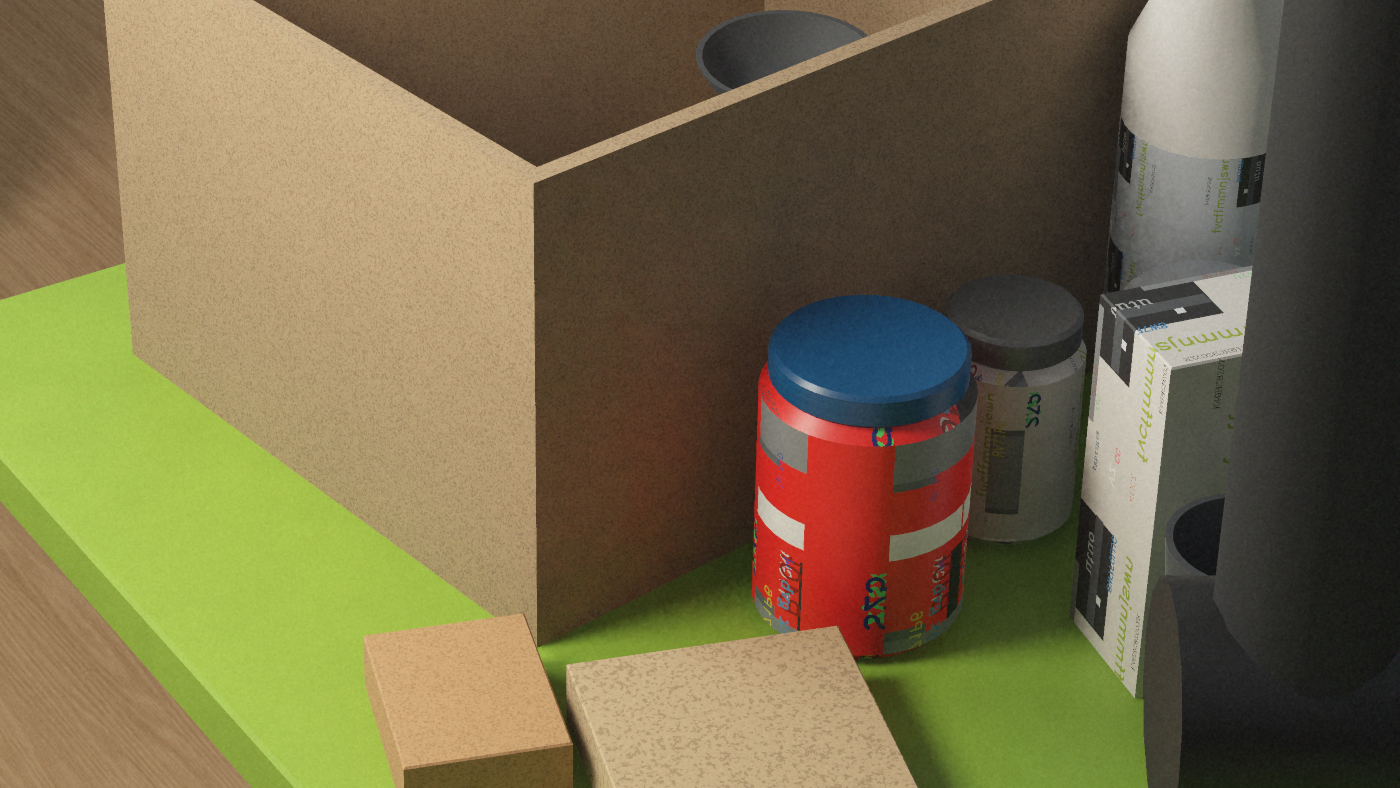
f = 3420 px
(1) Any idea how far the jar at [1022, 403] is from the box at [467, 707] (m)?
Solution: Around 0.28 m
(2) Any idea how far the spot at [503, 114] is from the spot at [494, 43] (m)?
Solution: Around 0.04 m
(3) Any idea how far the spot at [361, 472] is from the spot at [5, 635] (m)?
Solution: Around 1.60 m
